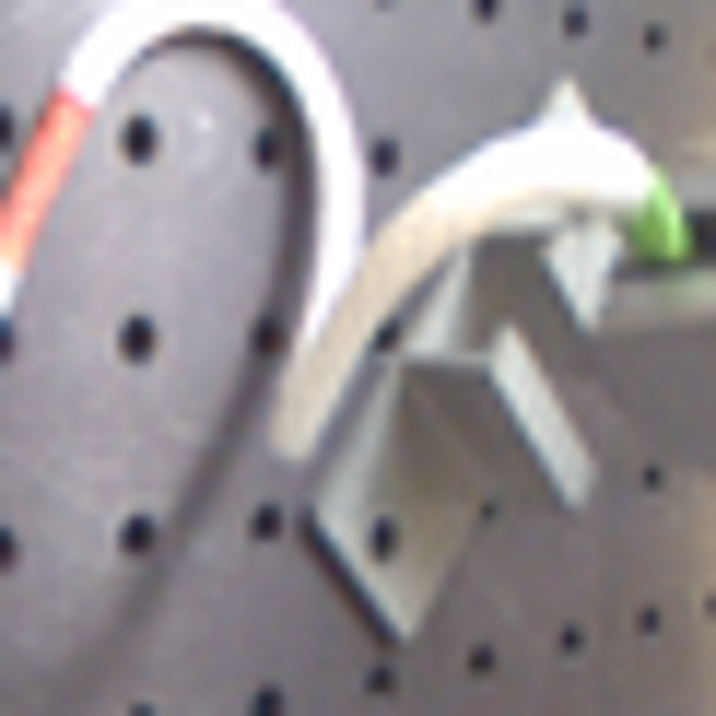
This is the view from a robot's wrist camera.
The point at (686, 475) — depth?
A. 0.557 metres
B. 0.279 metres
B
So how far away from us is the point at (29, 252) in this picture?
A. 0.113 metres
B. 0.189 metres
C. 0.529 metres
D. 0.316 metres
B
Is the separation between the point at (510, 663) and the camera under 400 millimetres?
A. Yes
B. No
A
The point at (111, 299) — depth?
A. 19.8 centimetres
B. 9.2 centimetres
A
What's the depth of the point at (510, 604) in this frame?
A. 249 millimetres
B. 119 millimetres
A
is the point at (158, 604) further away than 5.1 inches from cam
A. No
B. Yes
B
